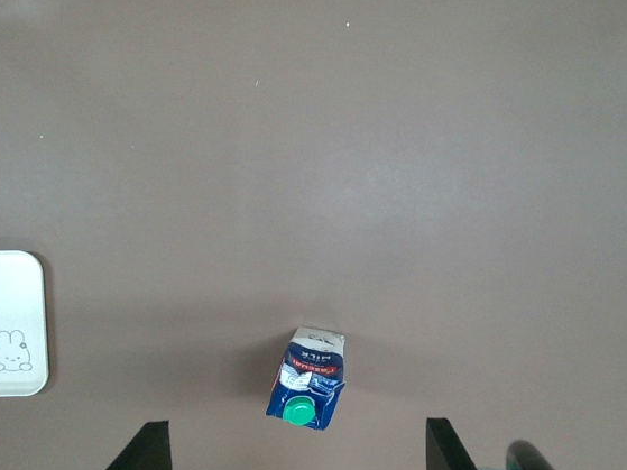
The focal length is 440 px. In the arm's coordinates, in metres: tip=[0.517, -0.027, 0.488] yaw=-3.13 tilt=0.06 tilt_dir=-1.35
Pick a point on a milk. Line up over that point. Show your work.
Milk: at (310, 380)
Spot straight below the gripper: (320, 288)
Offset right in the image ≈ -0.009 m
Offset up in the image ≈ -0.079 m
Image right, in the arm's axes = (cos(yaw), sin(yaw)) = (cos(-3.13), sin(-3.13)) = (-1.000, -0.012)
Image up, in the arm's axes = (-sin(yaw), cos(yaw)) = (0.012, -1.000)
Move = offset right * image right + offset up * image up = -0.009 * (-1.000, -0.012) + (-0.079) * (0.012, -1.000) = (0.008, 0.079) m
New position = tip + move = (0.517, -0.027) + (0.008, 0.079) = (0.525, 0.052) m
Length of the move = sqrt(0.008^2 + 0.079^2) = 0.079 m
Lined up before the move (within 0.02 m)? 0.079 >= 0.02, so no
